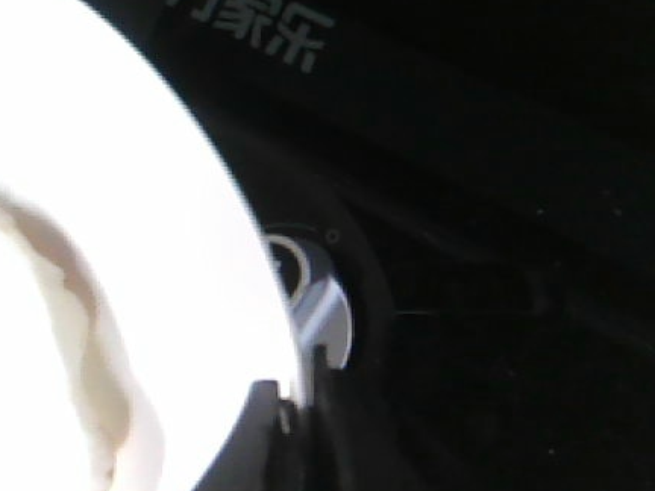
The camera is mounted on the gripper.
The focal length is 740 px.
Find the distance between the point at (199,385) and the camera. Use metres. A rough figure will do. Estimated at 0.13 metres.
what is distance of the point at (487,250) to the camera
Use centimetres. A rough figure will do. I'd estimate 18 centimetres.
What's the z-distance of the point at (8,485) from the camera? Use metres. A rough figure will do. Close to 0.13 metres.
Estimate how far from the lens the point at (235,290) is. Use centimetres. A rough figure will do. It's roughly 12 centimetres from the lens.
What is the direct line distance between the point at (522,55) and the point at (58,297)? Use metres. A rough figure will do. The distance is about 0.12 metres.
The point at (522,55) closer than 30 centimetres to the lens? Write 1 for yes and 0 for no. 1
